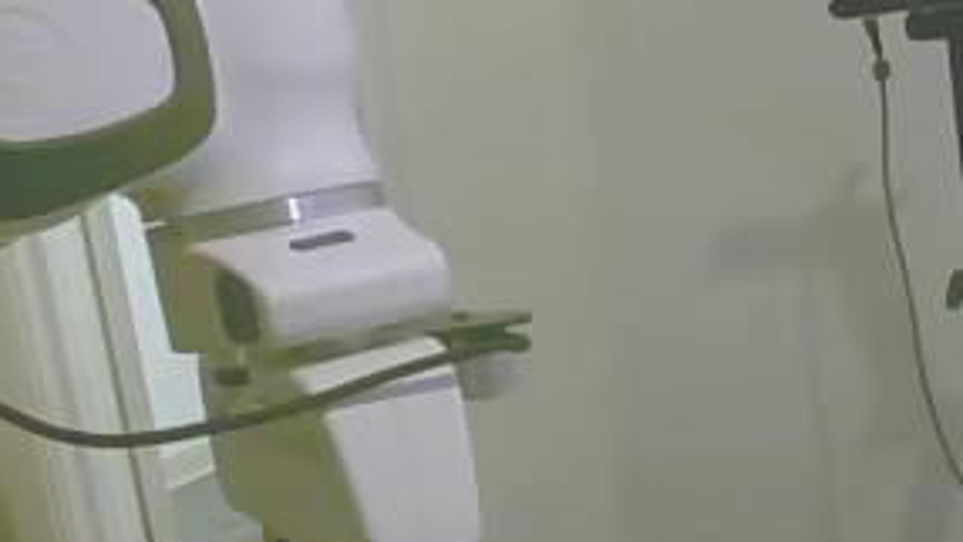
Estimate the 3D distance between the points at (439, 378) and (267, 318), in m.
0.056
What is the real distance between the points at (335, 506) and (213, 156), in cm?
12.2
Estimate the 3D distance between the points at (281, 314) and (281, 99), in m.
0.085
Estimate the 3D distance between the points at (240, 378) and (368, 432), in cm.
8.4
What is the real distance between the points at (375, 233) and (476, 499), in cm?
9.9
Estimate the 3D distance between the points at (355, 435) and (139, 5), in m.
0.147
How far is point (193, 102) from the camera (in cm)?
41.4
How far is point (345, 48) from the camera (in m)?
0.460
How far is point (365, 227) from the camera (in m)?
0.455
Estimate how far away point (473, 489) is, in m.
0.416
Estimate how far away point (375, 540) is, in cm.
40.4
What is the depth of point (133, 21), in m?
0.401
